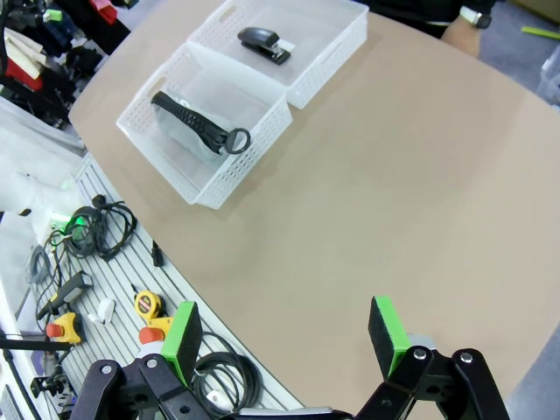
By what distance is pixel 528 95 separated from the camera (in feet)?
1.25

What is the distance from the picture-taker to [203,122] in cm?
44.7

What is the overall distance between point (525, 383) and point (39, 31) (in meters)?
2.84

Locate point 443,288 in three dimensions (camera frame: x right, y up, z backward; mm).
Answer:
(210, -93, -367)

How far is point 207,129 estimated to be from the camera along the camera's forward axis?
446 mm

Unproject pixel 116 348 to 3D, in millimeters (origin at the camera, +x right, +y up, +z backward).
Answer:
(-403, -327, -666)

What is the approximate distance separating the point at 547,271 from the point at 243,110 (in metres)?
0.55

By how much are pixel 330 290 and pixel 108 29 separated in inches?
75.53

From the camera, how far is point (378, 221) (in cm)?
41.9

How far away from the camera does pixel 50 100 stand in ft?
6.28

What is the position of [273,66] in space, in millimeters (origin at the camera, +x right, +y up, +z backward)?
(-13, 277, -549)

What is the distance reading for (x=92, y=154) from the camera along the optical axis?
671 mm

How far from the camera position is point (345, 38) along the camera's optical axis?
44.2cm

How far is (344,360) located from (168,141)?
49.6 centimetres

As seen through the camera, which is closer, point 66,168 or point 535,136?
point 535,136

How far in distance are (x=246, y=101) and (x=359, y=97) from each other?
7.89 inches

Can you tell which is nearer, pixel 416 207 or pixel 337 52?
pixel 416 207

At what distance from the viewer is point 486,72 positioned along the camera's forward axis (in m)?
0.41

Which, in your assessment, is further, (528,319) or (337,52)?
(337,52)

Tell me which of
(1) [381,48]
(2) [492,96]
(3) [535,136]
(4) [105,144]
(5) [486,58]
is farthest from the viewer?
(5) [486,58]

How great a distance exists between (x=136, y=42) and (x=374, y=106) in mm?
715

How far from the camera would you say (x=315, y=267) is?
1.415 ft

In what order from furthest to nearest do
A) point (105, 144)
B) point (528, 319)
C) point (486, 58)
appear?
1. point (486, 58)
2. point (105, 144)
3. point (528, 319)
